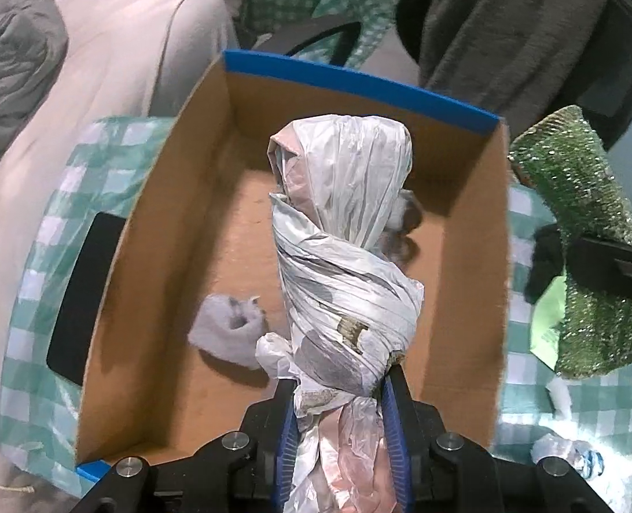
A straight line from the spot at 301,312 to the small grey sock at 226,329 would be 14.4 centimeters long.
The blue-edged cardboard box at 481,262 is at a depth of 23.0 centimeters.
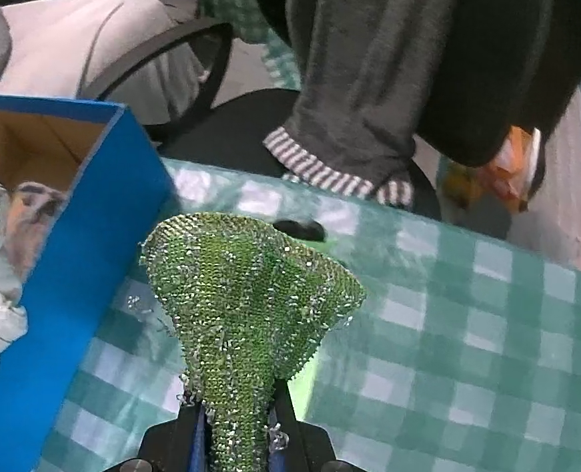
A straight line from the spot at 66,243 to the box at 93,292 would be 6.2 centimeters long.
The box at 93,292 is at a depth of 30.1 centimeters.
